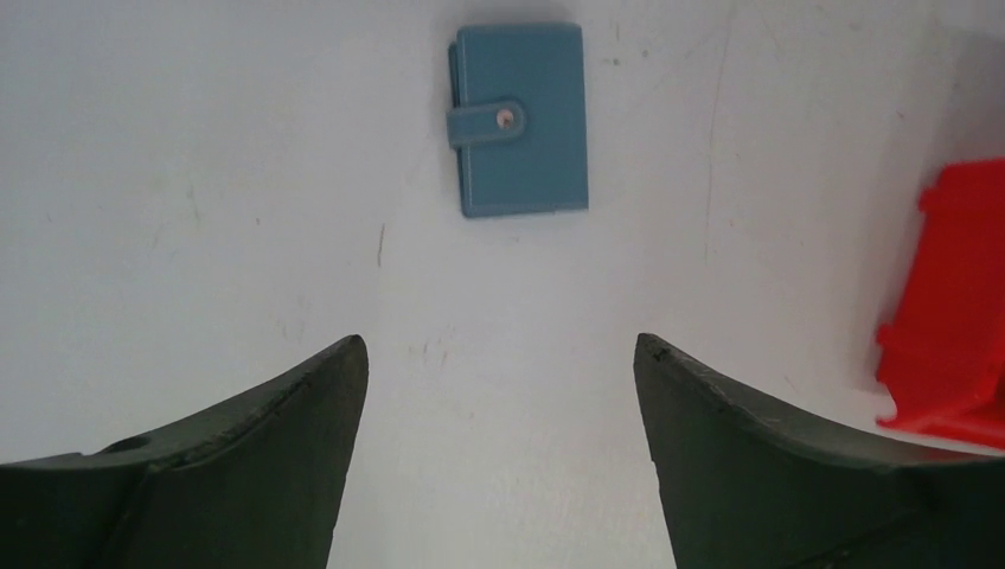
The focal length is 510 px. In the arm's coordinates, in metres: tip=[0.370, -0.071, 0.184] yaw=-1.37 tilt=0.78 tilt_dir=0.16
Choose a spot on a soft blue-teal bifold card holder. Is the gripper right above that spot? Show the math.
Soft blue-teal bifold card holder: pixel (518, 113)
Where the gripper would land: (492, 286)
Gap right in the picture ≈ 0.015 m
Gap up in the picture ≈ 0.101 m
Picture right, in the arm's axes = (cos(yaw), sin(yaw)) = (cos(-1.37), sin(-1.37)) = (0.199, -0.980)
Picture up, in the arm's axes = (-sin(yaw), cos(yaw)) = (0.980, 0.199)
Move = gap right × picture right + gap up × picture up = 0.015 × (0.199, -0.980) + 0.101 × (0.980, 0.199) = (0.102, 0.005) m
New position = tip + move = (0.370, -0.071) + (0.102, 0.005) = (0.472, -0.066) m
Length of the move = √(0.102² + 0.005²) = 0.102 m
Lined up (within 0.02 m)? 0.102 ≥ 0.02, so no
